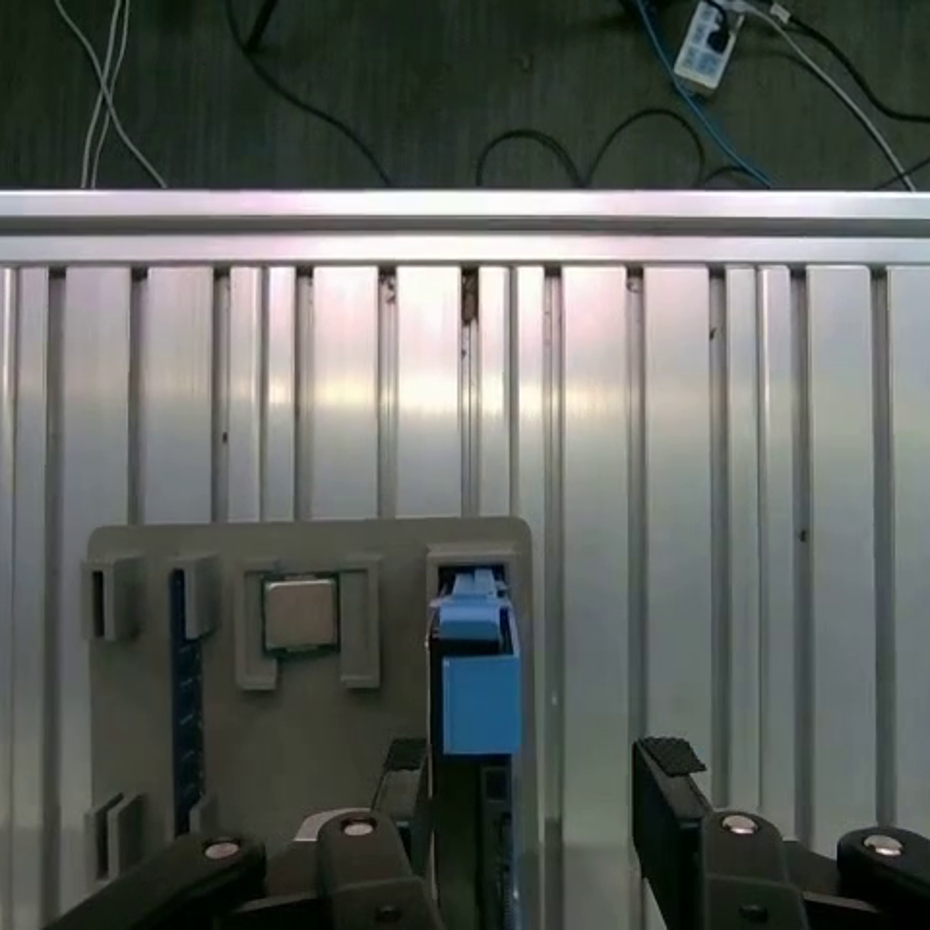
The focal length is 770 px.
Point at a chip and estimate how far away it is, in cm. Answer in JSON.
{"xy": [299, 613], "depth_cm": 34.8}
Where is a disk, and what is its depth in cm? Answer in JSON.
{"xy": [479, 679], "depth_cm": 20.6}
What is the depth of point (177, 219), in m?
0.37
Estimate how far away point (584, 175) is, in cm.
122.0
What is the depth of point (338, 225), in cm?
37.5
